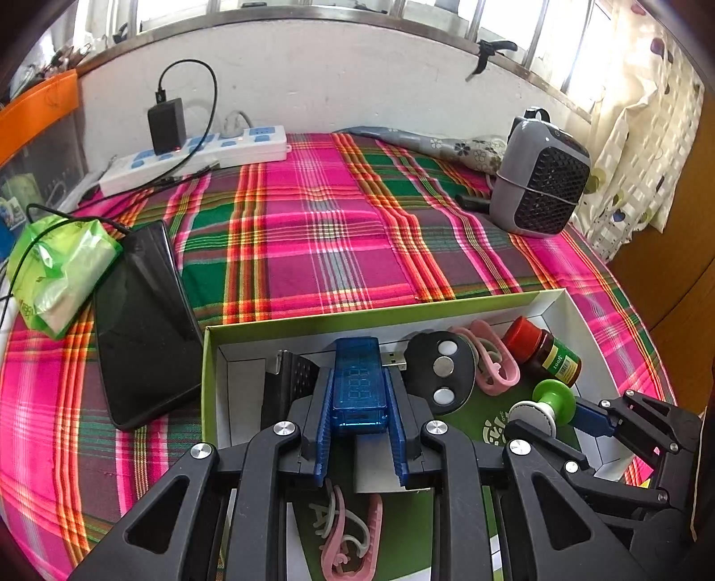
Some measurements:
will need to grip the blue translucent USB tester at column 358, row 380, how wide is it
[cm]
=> Around 2.1 cm, I'd say.
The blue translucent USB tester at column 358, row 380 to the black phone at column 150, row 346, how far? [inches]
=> Close to 4.6 in.
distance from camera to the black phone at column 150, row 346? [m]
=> That's 0.122 m.
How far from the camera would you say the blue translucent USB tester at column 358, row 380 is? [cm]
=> Approximately 10.9 cm.
